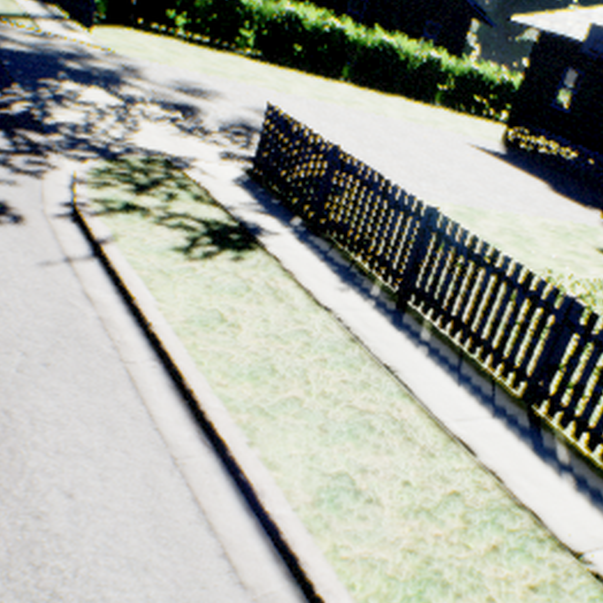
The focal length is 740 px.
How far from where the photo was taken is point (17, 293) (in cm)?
714

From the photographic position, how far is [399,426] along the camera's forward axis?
6355mm

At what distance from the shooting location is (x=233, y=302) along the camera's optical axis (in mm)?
7879

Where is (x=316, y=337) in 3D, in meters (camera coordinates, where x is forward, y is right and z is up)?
(7.62, 0.20, -0.38)

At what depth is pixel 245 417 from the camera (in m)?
5.91

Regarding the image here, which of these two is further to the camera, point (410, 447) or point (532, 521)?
point (410, 447)

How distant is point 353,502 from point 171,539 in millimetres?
1291

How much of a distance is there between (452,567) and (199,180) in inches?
323

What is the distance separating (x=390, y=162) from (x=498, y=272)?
10749 mm

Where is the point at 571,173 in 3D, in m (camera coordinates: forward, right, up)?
(26.88, 10.32, 4.83)

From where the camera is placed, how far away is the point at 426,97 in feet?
124

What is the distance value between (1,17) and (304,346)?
17222 millimetres

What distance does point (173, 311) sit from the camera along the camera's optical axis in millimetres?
7331

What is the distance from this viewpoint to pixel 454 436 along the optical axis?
21.2 feet

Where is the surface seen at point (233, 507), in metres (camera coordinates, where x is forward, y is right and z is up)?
(5.08, -0.43, -1.41)

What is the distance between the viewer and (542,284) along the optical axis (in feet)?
24.5

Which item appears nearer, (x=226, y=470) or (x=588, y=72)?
(x=226, y=470)

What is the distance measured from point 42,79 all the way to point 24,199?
7.03 m

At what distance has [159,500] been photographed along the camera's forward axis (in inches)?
196

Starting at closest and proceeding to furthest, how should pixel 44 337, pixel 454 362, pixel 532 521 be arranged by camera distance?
pixel 532 521, pixel 44 337, pixel 454 362

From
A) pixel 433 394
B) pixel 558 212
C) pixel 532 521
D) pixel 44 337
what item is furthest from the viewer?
pixel 558 212

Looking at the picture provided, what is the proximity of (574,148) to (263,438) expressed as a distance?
2465cm

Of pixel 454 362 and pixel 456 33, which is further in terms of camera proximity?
pixel 456 33
